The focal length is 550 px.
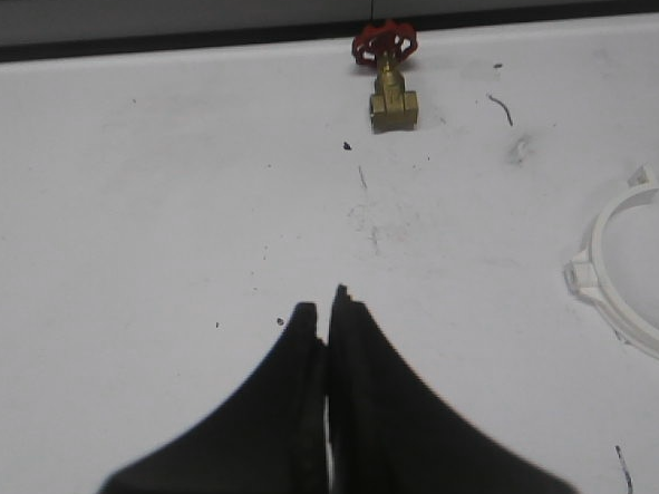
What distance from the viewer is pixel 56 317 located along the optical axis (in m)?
0.350

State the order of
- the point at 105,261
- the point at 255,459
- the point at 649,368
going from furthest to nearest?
the point at 105,261, the point at 649,368, the point at 255,459

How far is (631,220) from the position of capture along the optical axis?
1.231 ft

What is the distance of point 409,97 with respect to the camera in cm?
39.8

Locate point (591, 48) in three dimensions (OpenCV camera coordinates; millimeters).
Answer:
(219, -166, 450)

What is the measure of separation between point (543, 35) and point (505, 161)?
0.456ft

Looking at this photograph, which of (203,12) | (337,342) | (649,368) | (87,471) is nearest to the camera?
(337,342)

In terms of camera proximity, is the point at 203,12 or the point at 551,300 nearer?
the point at 551,300

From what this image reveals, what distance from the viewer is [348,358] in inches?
3.81

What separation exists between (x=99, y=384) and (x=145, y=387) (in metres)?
0.027

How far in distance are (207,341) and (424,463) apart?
0.292 metres

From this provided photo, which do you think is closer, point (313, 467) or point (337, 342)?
point (313, 467)

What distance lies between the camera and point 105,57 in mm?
452

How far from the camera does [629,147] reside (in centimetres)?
40.4

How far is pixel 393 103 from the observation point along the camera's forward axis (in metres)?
0.398

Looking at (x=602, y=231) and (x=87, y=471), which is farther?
(x=602, y=231)

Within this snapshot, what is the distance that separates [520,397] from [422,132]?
20.1cm

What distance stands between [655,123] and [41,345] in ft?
1.498

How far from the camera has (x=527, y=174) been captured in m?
0.395

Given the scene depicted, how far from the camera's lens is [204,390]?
32.8 centimetres

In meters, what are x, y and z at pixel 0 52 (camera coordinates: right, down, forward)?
(-0.273, -0.161, 0.451)

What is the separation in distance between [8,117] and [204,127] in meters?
0.153

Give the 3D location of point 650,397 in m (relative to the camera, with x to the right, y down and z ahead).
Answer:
(0.185, 0.086, 0.321)
